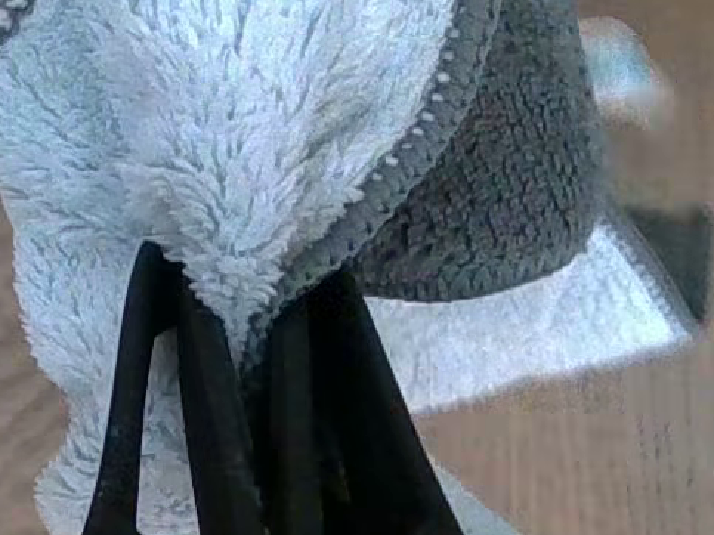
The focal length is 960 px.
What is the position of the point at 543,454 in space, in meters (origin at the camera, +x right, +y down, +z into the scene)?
(0.043, 0.046, 0.248)

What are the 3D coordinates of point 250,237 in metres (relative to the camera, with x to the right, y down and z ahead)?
(-0.011, -0.003, 0.093)

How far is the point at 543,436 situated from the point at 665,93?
0.089 m

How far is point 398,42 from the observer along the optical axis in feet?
0.332

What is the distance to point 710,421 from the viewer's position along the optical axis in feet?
0.830

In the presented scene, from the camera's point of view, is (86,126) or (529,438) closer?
(86,126)

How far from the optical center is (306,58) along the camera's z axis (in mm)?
94

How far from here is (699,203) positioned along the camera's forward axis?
258mm

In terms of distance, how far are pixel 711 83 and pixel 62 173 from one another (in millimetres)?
192

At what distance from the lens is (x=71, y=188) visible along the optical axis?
0.114 meters

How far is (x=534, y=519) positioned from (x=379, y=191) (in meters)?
0.164

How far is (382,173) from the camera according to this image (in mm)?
104

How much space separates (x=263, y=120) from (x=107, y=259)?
1.63 inches

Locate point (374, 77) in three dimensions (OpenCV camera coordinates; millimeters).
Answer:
(1, -19, 101)

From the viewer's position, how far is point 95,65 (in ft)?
0.322

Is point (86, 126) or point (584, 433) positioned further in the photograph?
point (584, 433)

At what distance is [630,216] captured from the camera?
0.256m

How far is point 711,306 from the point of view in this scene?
0.255 m

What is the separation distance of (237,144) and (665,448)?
0.618ft
